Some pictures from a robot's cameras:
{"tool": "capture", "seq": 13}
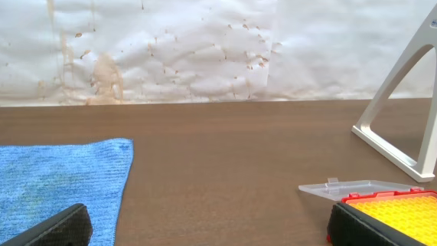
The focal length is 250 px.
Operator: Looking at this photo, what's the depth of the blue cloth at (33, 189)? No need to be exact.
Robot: 319 mm.
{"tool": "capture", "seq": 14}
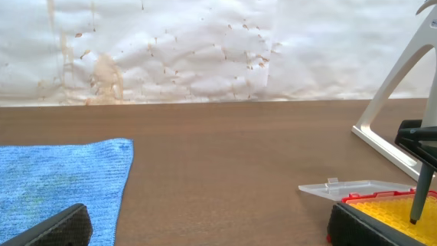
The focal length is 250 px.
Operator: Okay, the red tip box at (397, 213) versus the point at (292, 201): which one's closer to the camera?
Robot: The red tip box at (397, 213).
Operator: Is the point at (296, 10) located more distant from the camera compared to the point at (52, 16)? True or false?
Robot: True.
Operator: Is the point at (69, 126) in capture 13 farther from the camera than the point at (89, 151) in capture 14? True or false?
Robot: True.
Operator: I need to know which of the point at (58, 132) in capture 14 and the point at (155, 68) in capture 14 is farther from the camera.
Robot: The point at (155, 68) in capture 14.
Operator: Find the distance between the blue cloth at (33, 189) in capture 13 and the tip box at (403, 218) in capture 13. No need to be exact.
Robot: 447 mm.
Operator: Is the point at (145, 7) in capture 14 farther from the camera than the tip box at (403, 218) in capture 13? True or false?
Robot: True.
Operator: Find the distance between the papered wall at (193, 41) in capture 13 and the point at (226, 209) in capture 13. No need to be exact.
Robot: 387 mm.
